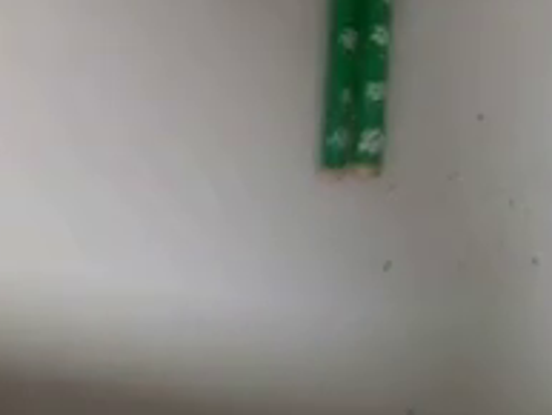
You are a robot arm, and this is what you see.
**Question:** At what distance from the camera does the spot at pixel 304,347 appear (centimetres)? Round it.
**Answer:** About 24 cm.

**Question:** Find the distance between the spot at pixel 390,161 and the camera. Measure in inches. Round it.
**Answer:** About 9 in.

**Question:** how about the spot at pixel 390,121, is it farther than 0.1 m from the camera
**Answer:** Yes.

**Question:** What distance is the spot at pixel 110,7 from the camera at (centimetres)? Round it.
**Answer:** About 22 cm.

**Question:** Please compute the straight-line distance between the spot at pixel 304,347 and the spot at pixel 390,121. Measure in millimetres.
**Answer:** About 62 mm.

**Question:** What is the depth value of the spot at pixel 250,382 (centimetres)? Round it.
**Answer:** About 24 cm.

